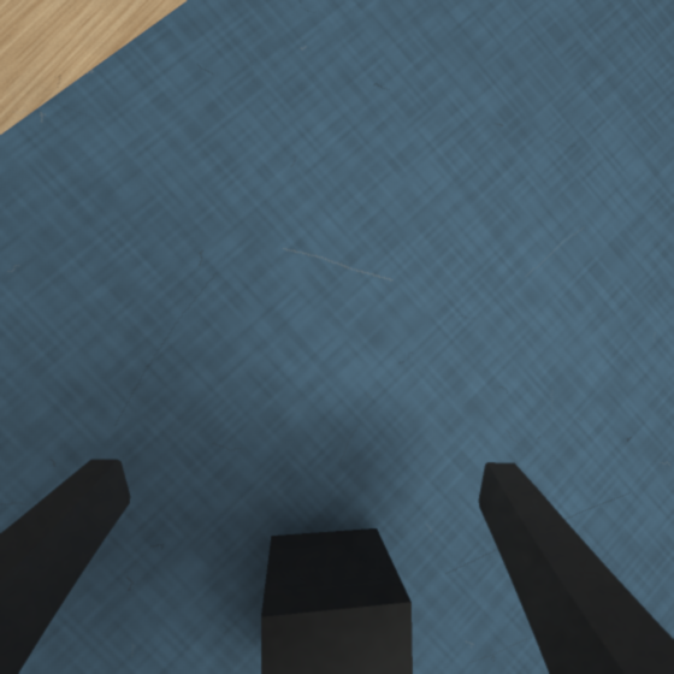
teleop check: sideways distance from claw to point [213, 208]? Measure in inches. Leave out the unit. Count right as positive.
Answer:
-1.5
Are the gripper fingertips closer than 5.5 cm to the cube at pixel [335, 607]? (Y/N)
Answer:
Y
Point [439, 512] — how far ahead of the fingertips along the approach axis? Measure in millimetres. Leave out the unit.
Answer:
29
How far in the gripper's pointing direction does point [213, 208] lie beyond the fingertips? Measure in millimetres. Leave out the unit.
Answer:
64
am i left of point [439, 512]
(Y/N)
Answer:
Y
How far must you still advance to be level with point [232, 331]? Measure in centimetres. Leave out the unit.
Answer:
4.7
